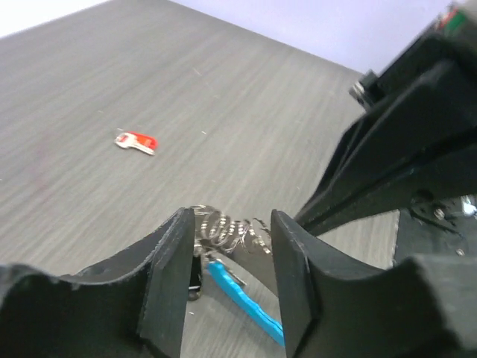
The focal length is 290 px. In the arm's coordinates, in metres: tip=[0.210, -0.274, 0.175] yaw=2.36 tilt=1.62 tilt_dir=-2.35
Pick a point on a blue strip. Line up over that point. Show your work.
Blue strip: at (269, 324)
Where the gripper would land: (212, 317)
Gap right in the image ~ 0.049 m
Gap up in the image ~ -0.010 m
Image right, in the arm's axes = (cos(yaw), sin(yaw)) = (cos(2.36), sin(2.36)) = (-0.710, 0.704)
Image up, in the arm's axes = (-sin(yaw), cos(yaw)) = (-0.704, -0.710)
Move = gap right * image right + gap up * image up = 0.049 * (-0.710, 0.704) + (-0.010) * (-0.704, -0.710) = (-0.028, 0.042) m
Goal = tip + move = (0.210, -0.274) + (-0.028, 0.042) = (0.182, -0.232) m
Length of the move = sqrt((-0.028)**2 + 0.042**2) = 0.050 m
Lined up before the move (within 0.02 m)? 0.050 >= 0.02, so no
